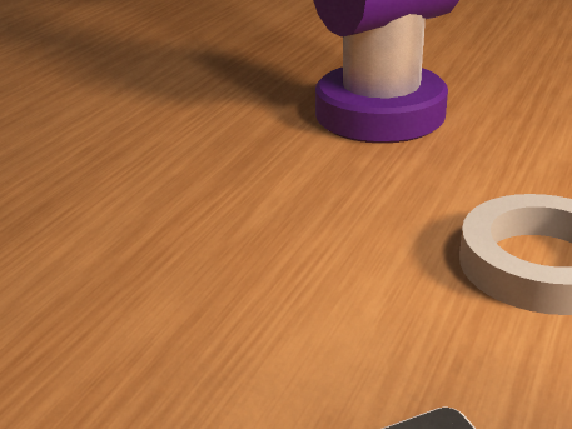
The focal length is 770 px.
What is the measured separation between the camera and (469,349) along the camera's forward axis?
1.522 ft

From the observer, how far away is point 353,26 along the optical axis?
2.174 ft

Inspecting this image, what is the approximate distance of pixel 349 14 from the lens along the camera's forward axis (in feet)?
2.175

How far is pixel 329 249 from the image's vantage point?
561 millimetres

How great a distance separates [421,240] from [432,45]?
436 millimetres

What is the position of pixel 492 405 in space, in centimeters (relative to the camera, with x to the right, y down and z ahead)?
(11.4, 10.6, 42.4)

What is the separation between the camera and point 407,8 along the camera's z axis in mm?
664

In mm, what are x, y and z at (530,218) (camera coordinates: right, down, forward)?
(177, 3, 563)

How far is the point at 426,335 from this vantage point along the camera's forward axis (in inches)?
18.73

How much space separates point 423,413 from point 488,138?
36.7 cm

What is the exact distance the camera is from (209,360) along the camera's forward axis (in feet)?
1.511

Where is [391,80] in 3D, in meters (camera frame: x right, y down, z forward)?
(0.095, -0.121, 0.702)

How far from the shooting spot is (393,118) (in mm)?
693

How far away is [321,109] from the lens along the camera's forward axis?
0.731 meters
